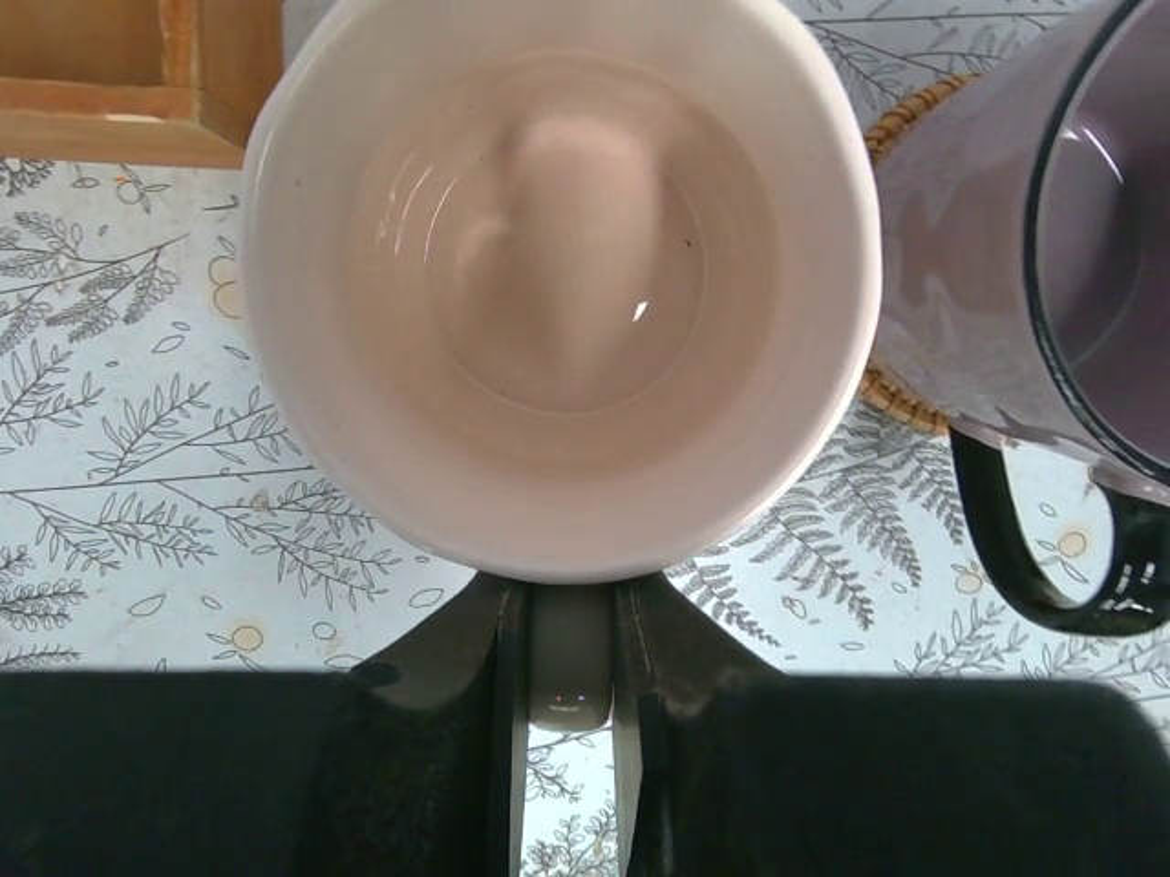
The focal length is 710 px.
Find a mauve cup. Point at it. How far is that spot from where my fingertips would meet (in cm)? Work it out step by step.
Where the fingertips would meet: pixel (571, 537), depth ≈ 14.9 cm
Mauve cup: pixel (1026, 196), depth ≈ 10.4 cm
Ahead = object depth - fingertip depth = 10.4 - 14.9 = -4.5 cm
Right of the fingertips ≈ 6.8 cm
Down from the fingertips ≈ -5.6 cm
Straight-line distance = √(ahead² + right² + down²) = √((-4.5)² + 6.8² + (-5.6)²) = 9.9 cm
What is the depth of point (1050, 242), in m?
0.181
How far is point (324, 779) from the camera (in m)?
0.032
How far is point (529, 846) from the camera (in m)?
0.224
